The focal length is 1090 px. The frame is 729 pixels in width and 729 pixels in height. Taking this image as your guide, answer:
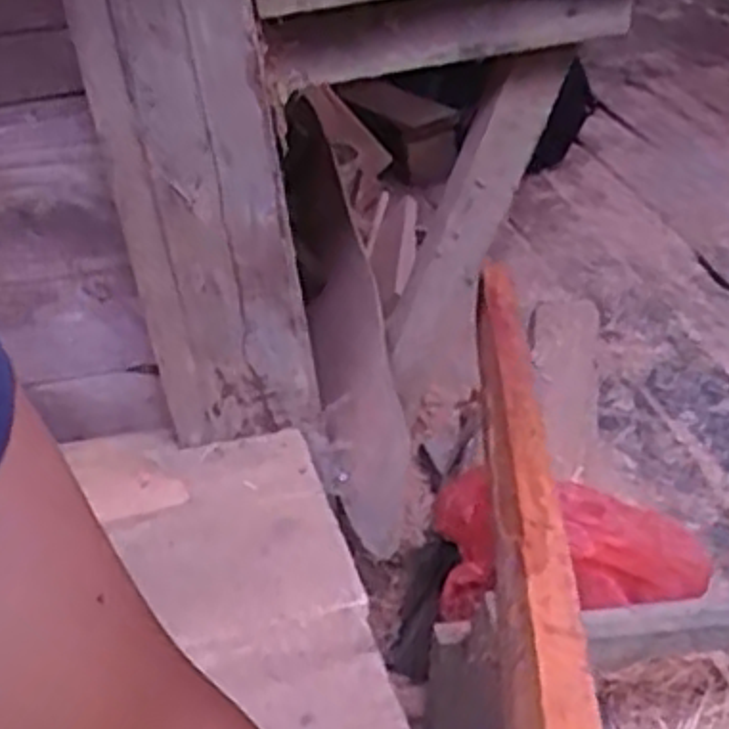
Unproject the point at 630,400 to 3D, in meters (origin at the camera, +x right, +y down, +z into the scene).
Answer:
(0.376, 0.051, 1.545)

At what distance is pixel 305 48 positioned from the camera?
33.62 inches

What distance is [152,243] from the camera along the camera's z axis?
0.815 m

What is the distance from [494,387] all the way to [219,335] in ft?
0.780

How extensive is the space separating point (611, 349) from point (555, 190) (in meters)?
0.517

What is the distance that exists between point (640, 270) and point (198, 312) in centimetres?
120.9

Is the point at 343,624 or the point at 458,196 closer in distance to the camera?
the point at 343,624

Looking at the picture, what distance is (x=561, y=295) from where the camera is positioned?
177.3 cm

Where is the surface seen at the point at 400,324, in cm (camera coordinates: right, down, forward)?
(3.6, -4.0, 106.7)

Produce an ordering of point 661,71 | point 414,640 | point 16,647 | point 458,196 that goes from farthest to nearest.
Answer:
point 661,71 → point 414,640 → point 458,196 → point 16,647

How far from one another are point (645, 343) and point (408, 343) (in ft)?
2.504

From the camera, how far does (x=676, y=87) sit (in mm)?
2633

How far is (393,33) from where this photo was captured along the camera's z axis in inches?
32.66

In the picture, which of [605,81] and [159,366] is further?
[605,81]

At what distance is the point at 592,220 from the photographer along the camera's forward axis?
2.023 m

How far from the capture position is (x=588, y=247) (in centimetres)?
199.2

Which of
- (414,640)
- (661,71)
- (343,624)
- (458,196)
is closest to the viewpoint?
(343,624)

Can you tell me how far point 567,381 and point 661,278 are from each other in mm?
682

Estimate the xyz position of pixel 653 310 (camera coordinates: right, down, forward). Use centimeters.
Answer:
(47.4, -8.8, 178.7)

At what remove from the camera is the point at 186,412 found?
2.971ft

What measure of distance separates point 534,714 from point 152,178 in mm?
446

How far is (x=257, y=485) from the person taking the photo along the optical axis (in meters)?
0.885

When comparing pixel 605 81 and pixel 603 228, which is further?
pixel 605 81
